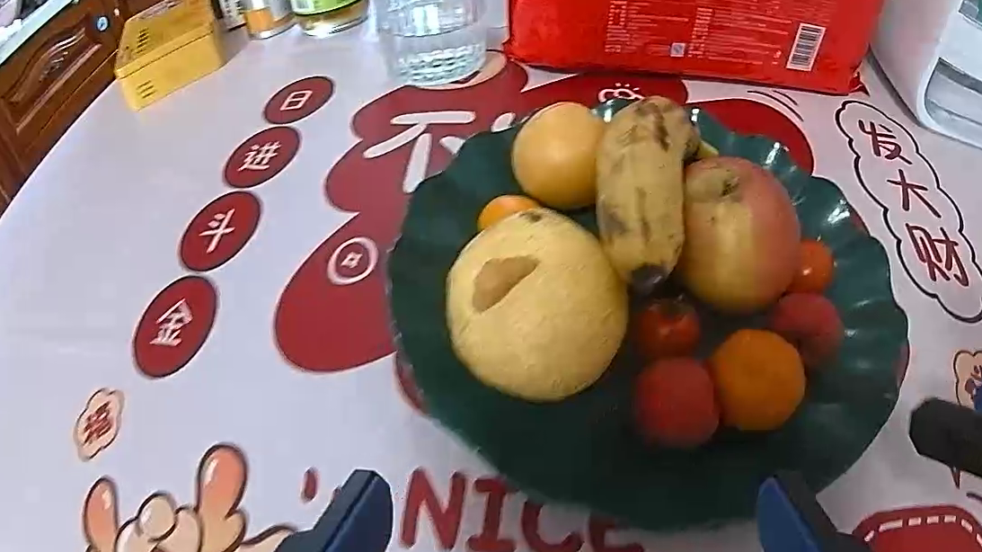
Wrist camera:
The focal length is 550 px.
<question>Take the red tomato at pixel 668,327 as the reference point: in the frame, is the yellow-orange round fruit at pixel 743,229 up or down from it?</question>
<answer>up</answer>
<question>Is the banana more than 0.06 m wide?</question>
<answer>No</answer>
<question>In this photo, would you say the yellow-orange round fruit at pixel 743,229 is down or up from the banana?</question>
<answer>down</answer>
